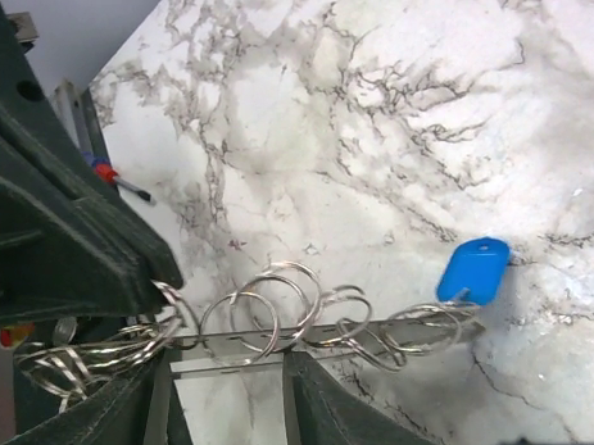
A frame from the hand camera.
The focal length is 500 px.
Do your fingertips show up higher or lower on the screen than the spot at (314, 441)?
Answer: Higher
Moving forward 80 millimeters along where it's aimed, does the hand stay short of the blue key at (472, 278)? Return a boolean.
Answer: False
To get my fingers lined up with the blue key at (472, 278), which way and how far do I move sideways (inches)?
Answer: 3.7 to the right
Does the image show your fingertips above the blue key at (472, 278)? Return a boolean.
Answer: False
